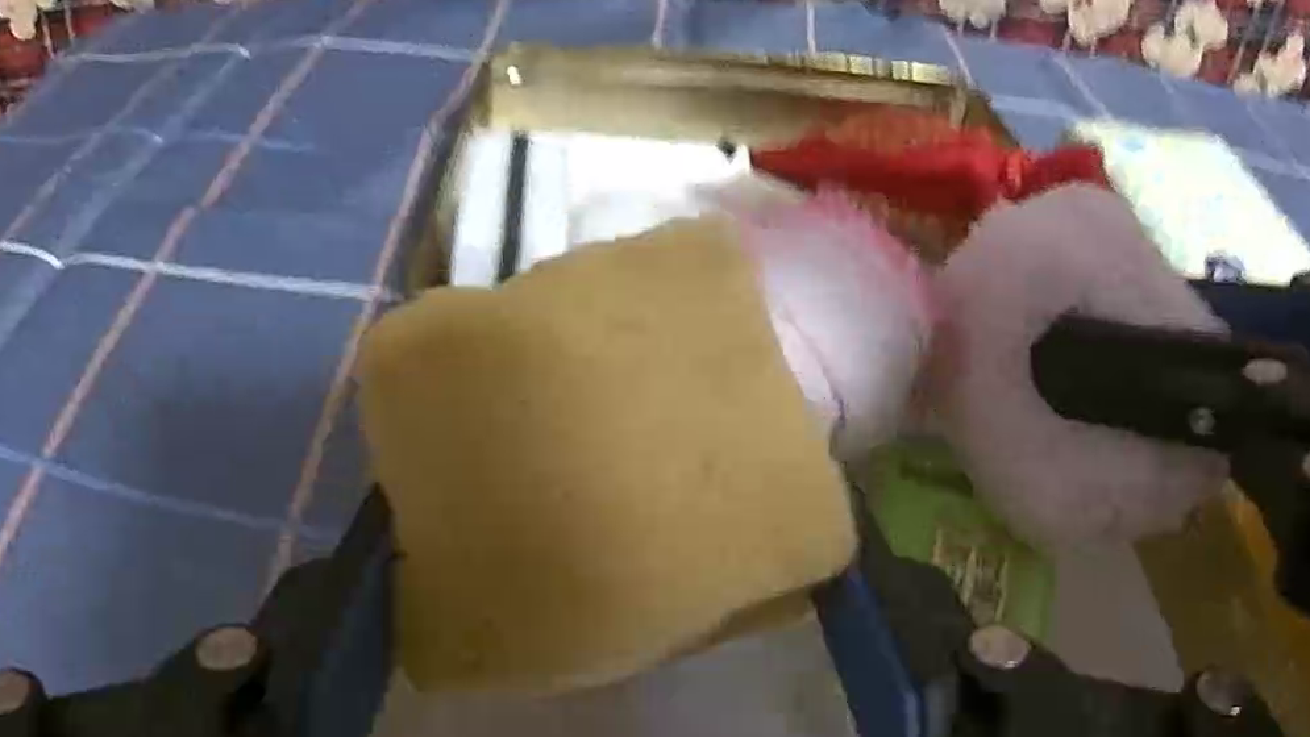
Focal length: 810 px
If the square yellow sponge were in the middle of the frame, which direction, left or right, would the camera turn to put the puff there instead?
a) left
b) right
b
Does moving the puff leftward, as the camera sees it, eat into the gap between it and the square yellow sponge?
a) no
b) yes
b
